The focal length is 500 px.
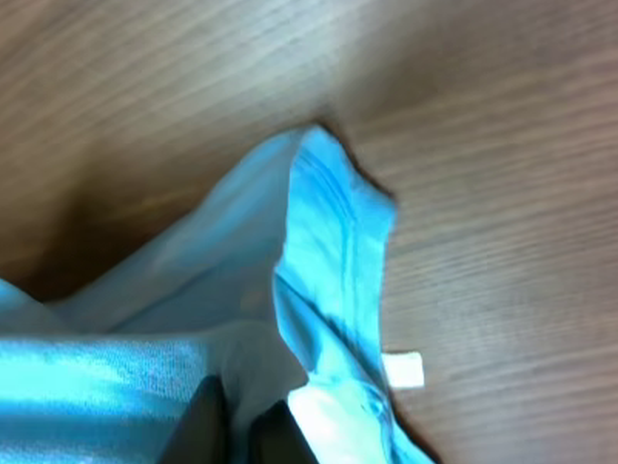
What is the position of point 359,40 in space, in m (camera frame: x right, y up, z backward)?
(0.024, 0.092, -0.245)

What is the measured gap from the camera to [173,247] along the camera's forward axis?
288mm

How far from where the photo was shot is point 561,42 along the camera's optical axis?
0.240 metres

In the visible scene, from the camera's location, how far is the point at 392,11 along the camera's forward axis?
0.784 ft

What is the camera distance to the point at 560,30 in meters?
0.238

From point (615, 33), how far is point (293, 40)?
141 millimetres

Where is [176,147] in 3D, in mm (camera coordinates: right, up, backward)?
(-75, 48, -275)

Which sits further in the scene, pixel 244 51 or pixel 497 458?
pixel 497 458

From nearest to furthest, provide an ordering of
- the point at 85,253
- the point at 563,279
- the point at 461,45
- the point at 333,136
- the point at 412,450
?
the point at 461,45
the point at 333,136
the point at 563,279
the point at 85,253
the point at 412,450

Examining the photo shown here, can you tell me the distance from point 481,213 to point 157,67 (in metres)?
0.188

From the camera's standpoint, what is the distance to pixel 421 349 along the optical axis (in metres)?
0.317

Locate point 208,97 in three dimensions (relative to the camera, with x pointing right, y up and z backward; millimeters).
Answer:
(-54, 72, -262)

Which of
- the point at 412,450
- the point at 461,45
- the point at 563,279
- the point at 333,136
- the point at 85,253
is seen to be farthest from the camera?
the point at 412,450

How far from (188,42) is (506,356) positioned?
0.254 metres

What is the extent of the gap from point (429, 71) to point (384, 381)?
0.617ft

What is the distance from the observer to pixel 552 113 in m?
0.254

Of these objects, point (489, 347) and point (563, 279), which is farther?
point (489, 347)

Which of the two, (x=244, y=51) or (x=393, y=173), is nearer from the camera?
(x=244, y=51)

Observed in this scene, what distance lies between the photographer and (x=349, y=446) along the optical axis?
33.4cm

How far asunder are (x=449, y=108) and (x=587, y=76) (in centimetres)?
6.0

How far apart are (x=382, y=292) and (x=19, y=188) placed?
0.235m

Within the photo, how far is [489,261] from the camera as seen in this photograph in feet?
0.948

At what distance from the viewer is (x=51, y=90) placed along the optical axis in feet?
0.874
